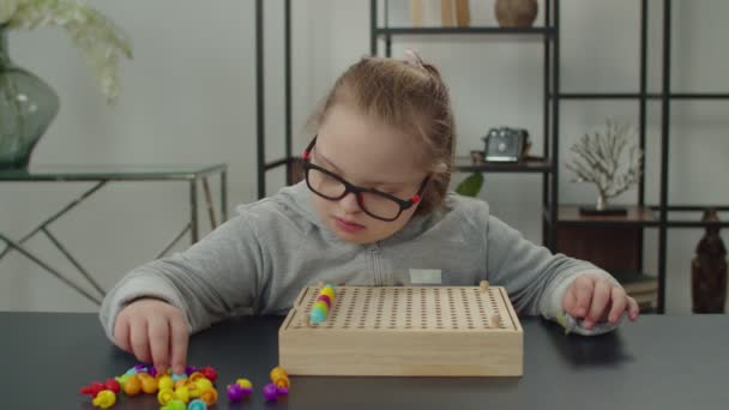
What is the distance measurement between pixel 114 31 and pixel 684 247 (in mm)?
2147

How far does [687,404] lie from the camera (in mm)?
648

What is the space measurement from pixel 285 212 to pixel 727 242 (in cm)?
229

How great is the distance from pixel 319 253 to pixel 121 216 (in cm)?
220

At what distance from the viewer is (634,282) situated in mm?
2756

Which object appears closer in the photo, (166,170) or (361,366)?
(361,366)

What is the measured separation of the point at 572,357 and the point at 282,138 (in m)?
2.41

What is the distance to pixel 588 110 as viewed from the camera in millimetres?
3000

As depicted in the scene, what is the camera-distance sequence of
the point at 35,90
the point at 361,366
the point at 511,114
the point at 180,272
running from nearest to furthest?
the point at 361,366
the point at 180,272
the point at 35,90
the point at 511,114

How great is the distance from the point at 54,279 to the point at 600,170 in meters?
2.07

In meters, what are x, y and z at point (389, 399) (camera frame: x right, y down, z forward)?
(0.02, 0.15, 0.65)

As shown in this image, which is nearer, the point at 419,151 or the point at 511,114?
the point at 419,151

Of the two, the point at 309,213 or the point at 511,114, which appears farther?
the point at 511,114

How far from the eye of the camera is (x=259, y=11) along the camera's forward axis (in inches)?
104

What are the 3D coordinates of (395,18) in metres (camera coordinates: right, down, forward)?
(0.11, -0.66, 3.00)

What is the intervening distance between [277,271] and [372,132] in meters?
0.28

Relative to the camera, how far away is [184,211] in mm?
3199

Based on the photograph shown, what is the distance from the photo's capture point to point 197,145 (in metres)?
3.13

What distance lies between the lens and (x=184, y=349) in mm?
775

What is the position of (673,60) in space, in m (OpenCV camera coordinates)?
(1.07, -0.50, 2.95)

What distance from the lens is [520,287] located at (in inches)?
46.6

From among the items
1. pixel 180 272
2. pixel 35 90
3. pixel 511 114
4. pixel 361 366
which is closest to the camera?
pixel 361 366

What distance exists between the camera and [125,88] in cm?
311
